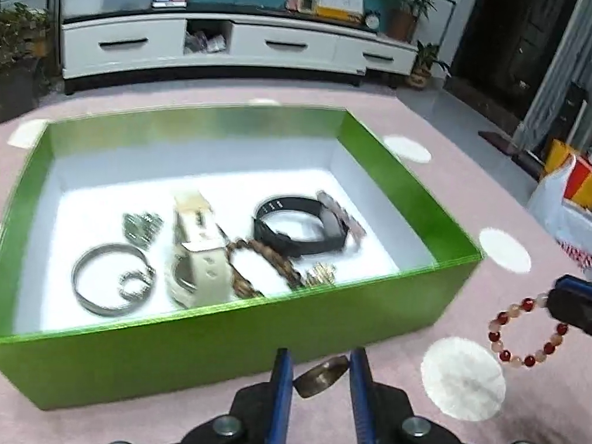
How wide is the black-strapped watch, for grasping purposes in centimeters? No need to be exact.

7 cm

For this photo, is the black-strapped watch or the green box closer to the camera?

The green box

